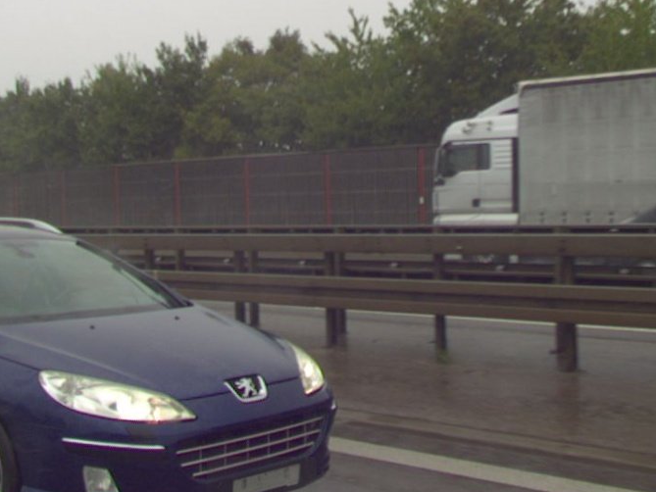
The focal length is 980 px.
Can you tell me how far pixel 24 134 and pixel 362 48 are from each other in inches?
764

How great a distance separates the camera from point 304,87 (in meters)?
37.3

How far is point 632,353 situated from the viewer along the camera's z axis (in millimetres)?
9205

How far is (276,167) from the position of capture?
36.7 meters

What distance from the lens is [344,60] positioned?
36191mm

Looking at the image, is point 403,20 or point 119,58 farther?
point 119,58

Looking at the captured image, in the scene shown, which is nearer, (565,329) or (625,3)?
(565,329)

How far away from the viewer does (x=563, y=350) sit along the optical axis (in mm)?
9382

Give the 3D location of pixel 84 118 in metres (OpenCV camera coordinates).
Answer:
(-12.06, -6.18, 47.63)

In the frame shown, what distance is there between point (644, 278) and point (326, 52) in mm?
28977

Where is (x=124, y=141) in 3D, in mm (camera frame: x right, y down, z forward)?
(-9446, -4674, 44388)

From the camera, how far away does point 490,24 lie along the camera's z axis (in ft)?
105

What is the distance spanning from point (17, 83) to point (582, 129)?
3970cm

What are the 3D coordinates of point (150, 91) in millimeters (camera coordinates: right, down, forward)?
(-8013, -6767, 43395)

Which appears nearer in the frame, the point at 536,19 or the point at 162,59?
the point at 536,19

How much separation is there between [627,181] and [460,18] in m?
14.2

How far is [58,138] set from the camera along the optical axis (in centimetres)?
4479

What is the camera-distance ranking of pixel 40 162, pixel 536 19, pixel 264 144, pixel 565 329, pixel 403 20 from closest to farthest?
1. pixel 565 329
2. pixel 536 19
3. pixel 403 20
4. pixel 264 144
5. pixel 40 162

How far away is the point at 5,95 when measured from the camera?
176 ft

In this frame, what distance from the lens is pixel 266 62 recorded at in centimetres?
4204

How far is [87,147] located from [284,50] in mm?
10364

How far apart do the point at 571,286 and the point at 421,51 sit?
26.3m

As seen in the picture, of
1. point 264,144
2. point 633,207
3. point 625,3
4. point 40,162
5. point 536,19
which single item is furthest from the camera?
point 40,162
